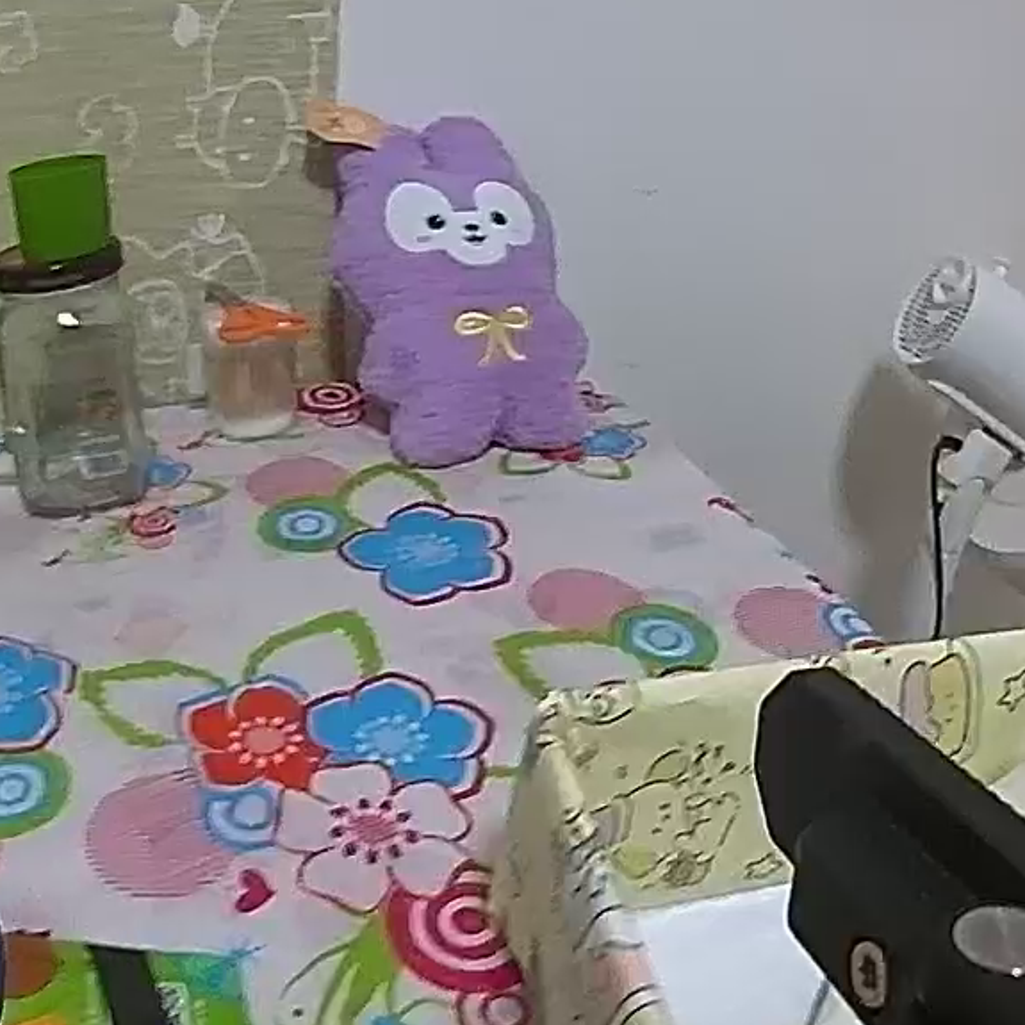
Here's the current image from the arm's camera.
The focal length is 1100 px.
**Hey, how would you shift the purple plush rabbit seen at (444, 250) so it ends up where the pale yellow fabric bin seen at (633, 804) is? Use the camera's left/right, up/down and forward/back.**
right by 5.5 centimeters, down by 25.0 centimeters, back by 30.1 centimeters

**does moving the pale yellow fabric bin seen at (633, 804) to the green lid mean bringing it closer to the camera or farther from the camera?**
farther

**Imagine someone sliding the green lid over to the pale yellow fabric bin seen at (633, 804). Right or left, in the image?**
right

**If the green lid were slid to the pale yellow fabric bin seen at (633, 804), which way would it move in the image, down or up?**
down

**Is the purple plush rabbit narrower than a width of 6.5 centimeters? Return a boolean.**
false

